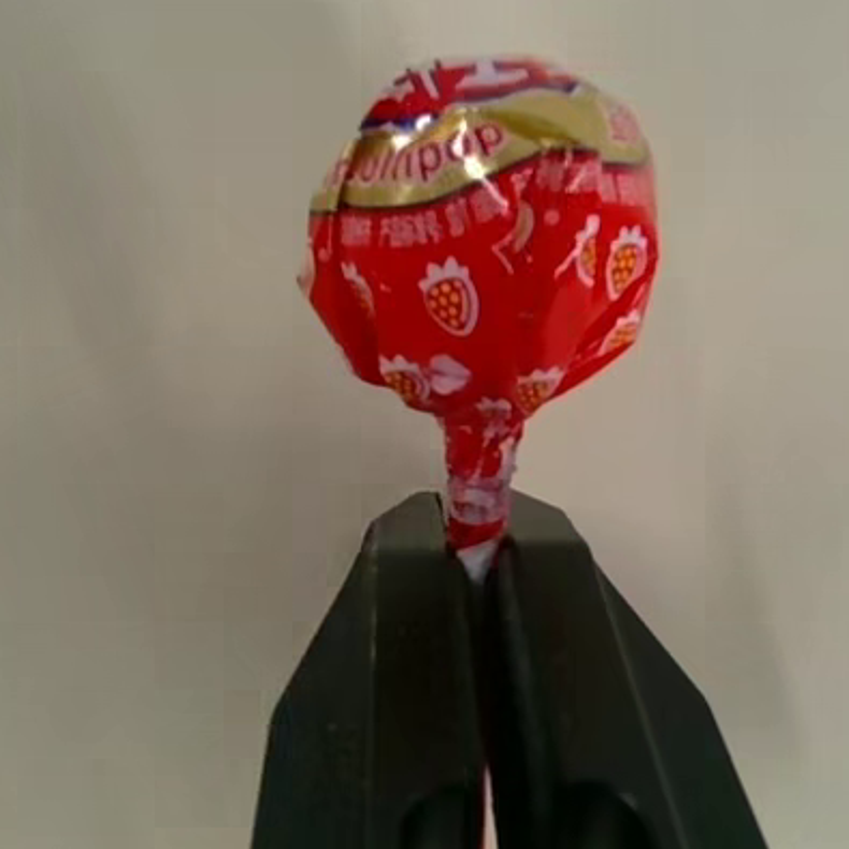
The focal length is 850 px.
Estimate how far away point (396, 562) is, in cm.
7.6
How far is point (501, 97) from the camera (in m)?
0.068
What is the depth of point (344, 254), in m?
0.070
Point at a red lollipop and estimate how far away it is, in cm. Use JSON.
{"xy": [484, 235], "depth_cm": 6.6}
